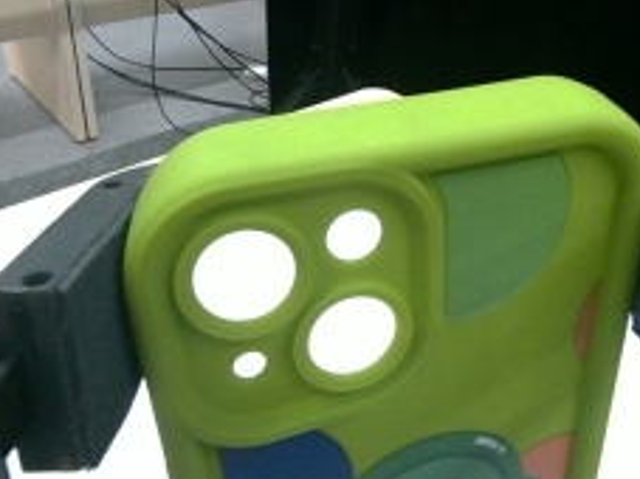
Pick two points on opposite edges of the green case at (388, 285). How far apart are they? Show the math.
Real span ≈ 7.2 cm
Opposite edges: (128, 285), (632, 285)
Span in the image = 632 − 128 = 504 px
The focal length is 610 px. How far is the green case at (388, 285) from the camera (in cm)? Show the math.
Depth = focal length × real span ÷ span in the image = 610 × 7.2 ÷ 504 = 8.7 cm
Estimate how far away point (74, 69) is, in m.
1.59
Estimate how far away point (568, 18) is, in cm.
108.0
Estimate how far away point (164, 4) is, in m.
1.66
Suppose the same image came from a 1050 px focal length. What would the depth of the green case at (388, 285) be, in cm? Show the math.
Depth = focal length × real span ÷ span in the image = 1050 × 7.2 ÷ 504 = 15.0 cm
